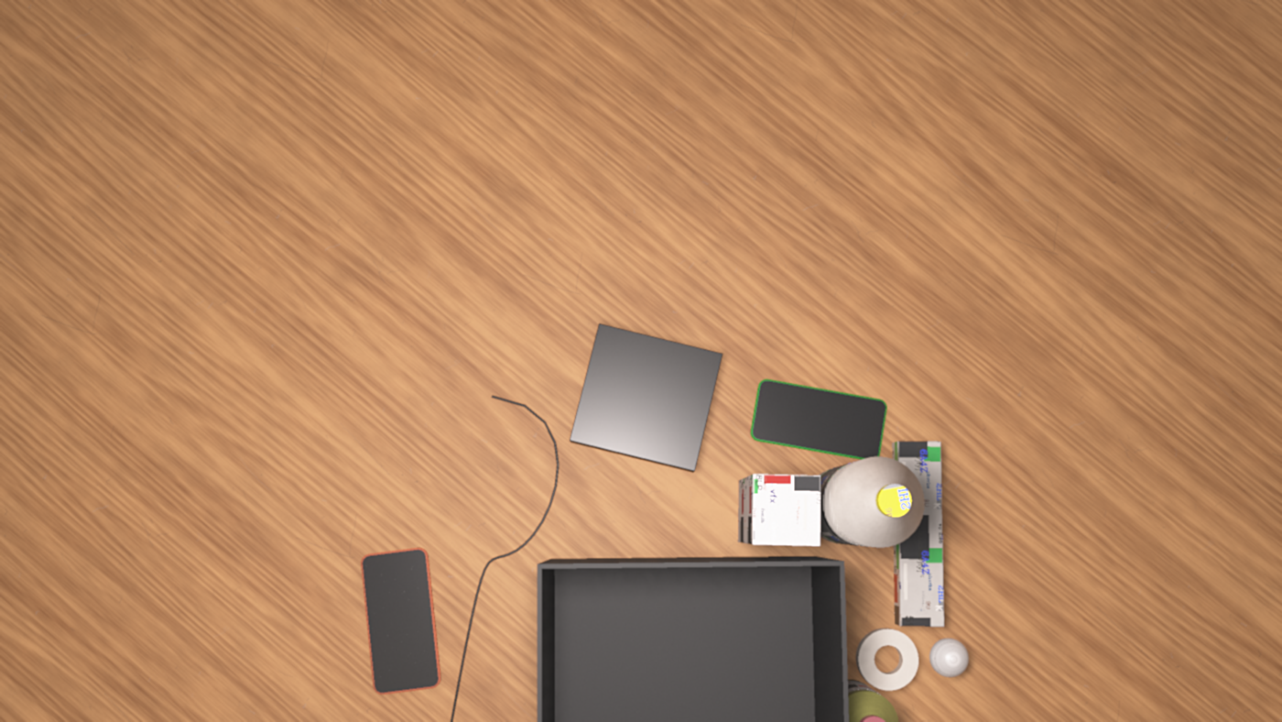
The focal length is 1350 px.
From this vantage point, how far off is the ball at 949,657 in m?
1.5
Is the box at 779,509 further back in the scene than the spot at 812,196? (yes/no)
No.
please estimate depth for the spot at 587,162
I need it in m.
1.6
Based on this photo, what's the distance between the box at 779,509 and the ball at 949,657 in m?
0.3
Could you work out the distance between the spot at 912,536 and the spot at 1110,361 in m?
0.3
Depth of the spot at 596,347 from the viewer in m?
1.5
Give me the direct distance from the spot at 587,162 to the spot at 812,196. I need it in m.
0.3
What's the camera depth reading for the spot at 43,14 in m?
1.6
